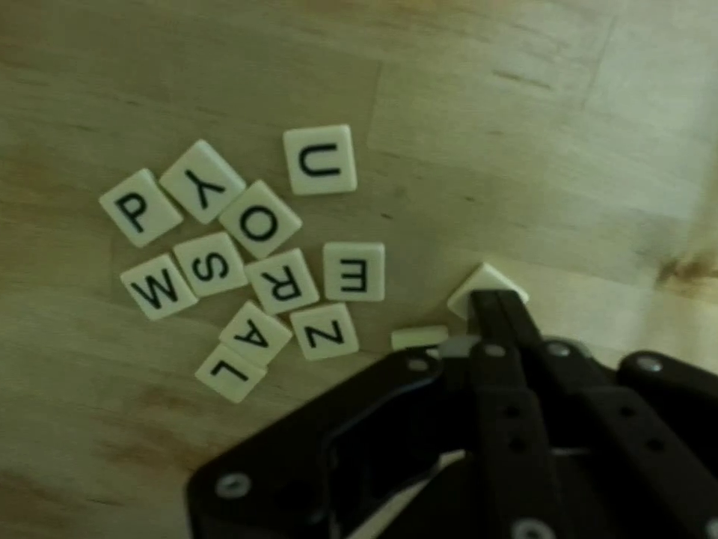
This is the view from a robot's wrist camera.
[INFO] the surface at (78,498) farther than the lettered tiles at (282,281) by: 0.06 metres.
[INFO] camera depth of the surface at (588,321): 0.17 metres.
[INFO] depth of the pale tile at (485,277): 0.17 metres.
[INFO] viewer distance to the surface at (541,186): 0.16 metres.
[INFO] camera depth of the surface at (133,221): 0.17 metres.
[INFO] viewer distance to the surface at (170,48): 0.15 metres.
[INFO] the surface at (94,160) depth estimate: 0.17 metres.
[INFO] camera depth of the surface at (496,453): 0.08 metres.
